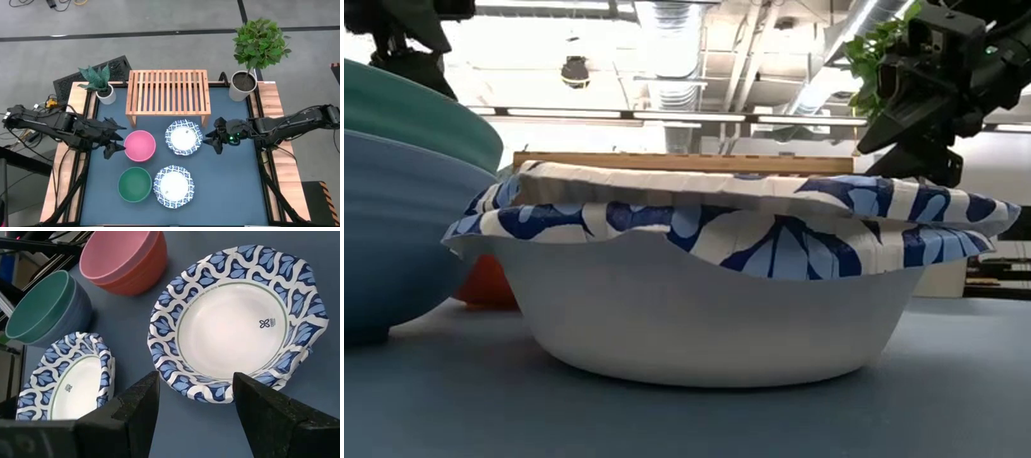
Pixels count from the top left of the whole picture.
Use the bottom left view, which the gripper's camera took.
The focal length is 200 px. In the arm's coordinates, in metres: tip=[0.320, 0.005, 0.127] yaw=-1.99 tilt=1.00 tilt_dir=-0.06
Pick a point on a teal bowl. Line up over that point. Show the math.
Teal bowl: at (40, 308)
Spot straight below the gripper: (252, 424)
Gap right in the picture ≈ -0.366 m
Gap up in the picture ≈ 0.243 m
Picture right, in the arm's axes = (cos(yaw), sin(yaw)) = (cos(-1.99), sin(-1.99)) = (-0.407, -0.913)
Picture up, in the arm's axes = (-sin(yaw), cos(yaw)) = (0.913, -0.407)
Move = gap right × picture right + gap up × picture up = -0.366 × (-0.407, -0.913) + 0.243 × (0.913, -0.407) = (0.371, 0.235) m
Target = tip + move = (0.320, 0.005) + (0.371, 0.235) = (0.691, 0.240) m
Distance to move = √(0.371² + 0.235²) = 0.439 m
Lined up before moving (within 0.02 m)? 0.439 ≥ 0.02, so no
